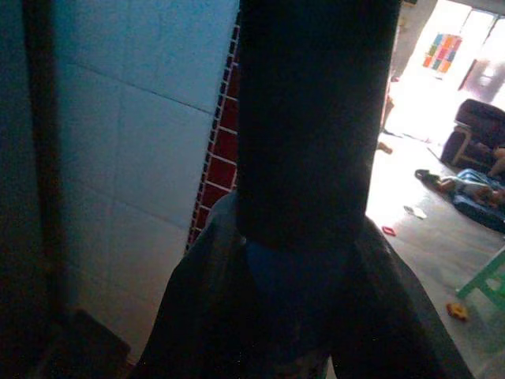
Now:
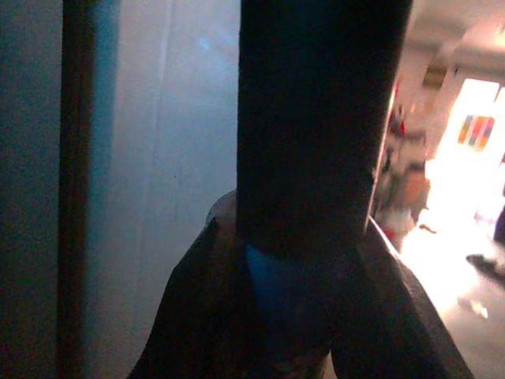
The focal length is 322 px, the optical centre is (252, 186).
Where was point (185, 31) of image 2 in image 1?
out of view
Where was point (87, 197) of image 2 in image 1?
[57, 53]
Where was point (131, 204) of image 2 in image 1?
[109, 61]
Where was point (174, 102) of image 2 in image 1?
out of view
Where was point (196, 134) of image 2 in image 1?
out of view
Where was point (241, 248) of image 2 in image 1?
on the gripper
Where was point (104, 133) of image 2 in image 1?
out of view
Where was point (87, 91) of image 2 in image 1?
out of view
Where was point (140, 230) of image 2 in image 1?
[121, 90]
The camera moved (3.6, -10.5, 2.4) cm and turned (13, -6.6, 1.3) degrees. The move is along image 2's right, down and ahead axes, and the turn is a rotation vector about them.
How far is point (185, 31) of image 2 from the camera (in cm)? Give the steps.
In image 1: out of view, so can't triangulate
Estimated depth ≈ 44.2 cm
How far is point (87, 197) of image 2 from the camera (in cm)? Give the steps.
In image 1: (57, 53)
Lens distortion: small
Without the rotation = (57, 53) rotated by (-13, 6.6, -1.3) degrees = (113, 141)
Disparity in y = 141 - 197 = -56 px
Pixels from centre = 141 - 186 = -45 px
Depth = (focal length × move down - pixels from centre × move ahead) / disparity = (322 × (-10.5) - (-45) × 2.4) / (-56) = (-3381 - (-108)) / (-56) = -3273 / (-56) = 58.4 cm
